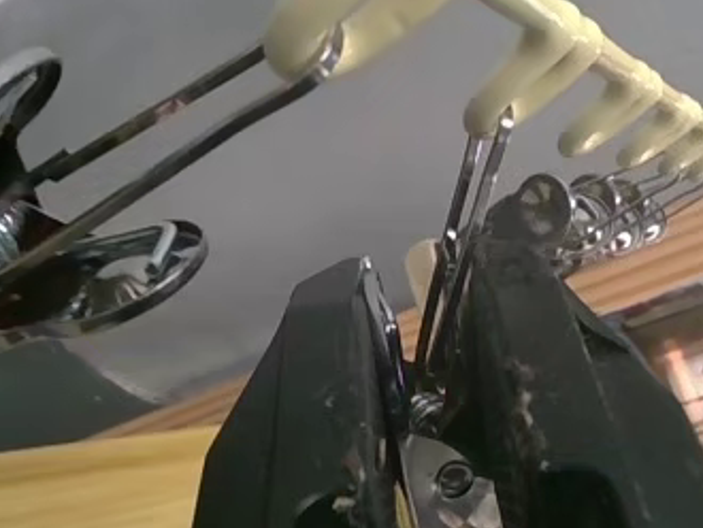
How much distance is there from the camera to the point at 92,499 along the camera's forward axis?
361 mm

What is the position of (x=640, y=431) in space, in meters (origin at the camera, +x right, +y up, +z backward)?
(0.024, -0.014, -0.069)

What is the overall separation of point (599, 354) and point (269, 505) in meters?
0.03

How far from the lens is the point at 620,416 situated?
70mm

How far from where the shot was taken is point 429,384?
0.10 meters

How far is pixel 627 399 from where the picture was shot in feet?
0.24

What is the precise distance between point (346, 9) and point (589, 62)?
4.0 centimetres

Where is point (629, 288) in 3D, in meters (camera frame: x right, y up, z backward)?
(0.150, -0.013, -0.449)

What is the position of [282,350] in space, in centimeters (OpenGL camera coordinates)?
(-0.7, -0.8, -8.2)

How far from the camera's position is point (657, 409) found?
0.07 m

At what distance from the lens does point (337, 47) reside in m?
0.09

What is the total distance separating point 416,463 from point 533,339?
0.03 m

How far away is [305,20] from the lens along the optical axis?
0.09 m

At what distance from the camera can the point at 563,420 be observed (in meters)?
0.07

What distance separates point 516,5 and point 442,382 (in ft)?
0.14

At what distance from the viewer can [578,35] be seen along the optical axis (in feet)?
0.34
